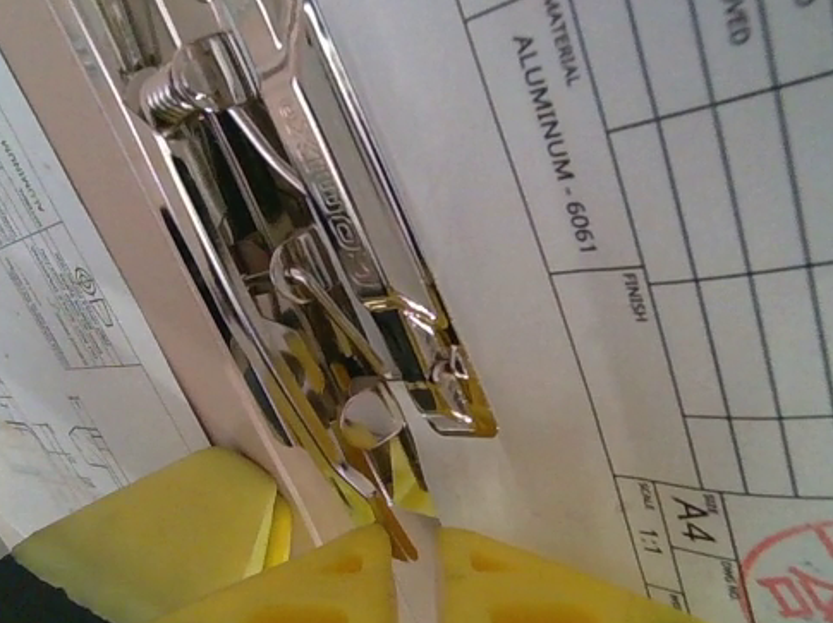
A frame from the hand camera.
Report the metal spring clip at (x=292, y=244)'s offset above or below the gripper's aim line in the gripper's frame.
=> It's 1.7 inches up.
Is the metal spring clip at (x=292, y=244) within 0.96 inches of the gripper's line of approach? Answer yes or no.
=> No
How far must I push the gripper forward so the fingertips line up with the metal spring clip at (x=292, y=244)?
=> About 0.4 inches along the axis.
